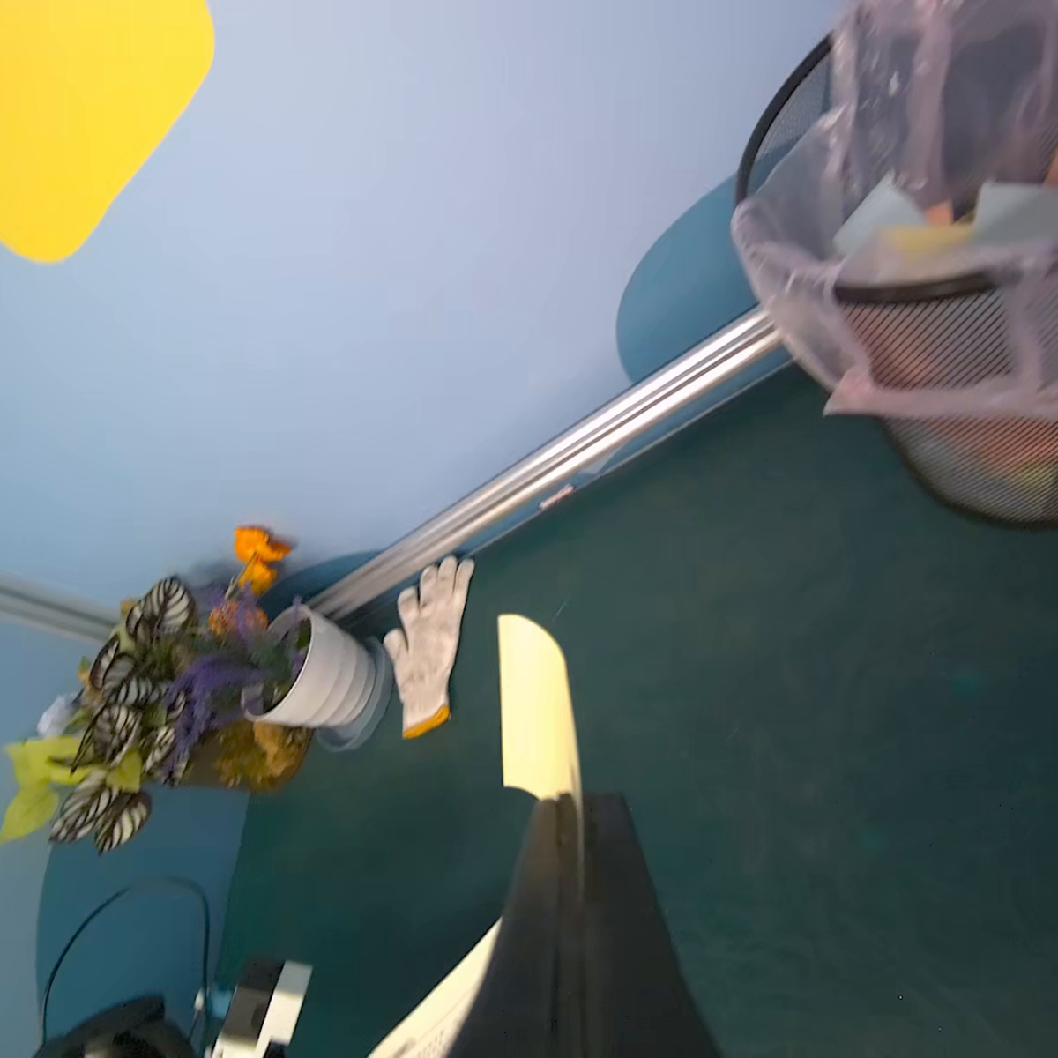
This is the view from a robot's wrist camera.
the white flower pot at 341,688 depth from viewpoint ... 71.5 cm
